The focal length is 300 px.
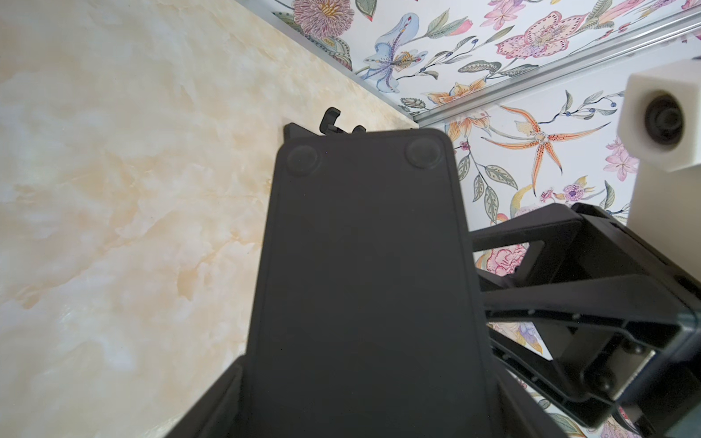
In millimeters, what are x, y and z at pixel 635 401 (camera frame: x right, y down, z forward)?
(113, 68, 115)

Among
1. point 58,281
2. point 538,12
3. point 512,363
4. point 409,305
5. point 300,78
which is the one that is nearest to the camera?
point 409,305

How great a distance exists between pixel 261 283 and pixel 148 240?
6.49 inches

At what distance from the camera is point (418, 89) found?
0.66 m

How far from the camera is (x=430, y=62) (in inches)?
22.09

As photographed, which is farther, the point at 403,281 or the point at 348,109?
the point at 348,109

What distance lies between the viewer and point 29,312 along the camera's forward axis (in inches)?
6.36

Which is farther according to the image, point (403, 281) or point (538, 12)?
point (538, 12)

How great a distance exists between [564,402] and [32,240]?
0.27m

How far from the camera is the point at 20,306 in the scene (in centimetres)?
15.9

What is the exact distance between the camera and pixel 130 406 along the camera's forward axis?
18.9cm

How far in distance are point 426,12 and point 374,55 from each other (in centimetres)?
11.5

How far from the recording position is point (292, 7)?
38.2 centimetres

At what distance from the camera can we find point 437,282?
0.264 ft

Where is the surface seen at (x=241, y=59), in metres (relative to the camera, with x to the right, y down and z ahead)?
(-0.109, -0.151, 0.302)

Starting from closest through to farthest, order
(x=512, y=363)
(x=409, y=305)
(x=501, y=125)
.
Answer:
1. (x=409, y=305)
2. (x=512, y=363)
3. (x=501, y=125)

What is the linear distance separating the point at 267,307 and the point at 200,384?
183mm

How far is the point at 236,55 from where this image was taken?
0.30m

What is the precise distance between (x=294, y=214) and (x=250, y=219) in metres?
0.20

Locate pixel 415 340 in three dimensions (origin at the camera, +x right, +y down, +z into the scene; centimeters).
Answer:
(1.7, 2.9, 7.6)

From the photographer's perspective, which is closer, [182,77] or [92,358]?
[92,358]

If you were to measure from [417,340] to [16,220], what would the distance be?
0.21 metres

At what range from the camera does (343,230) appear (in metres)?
0.09
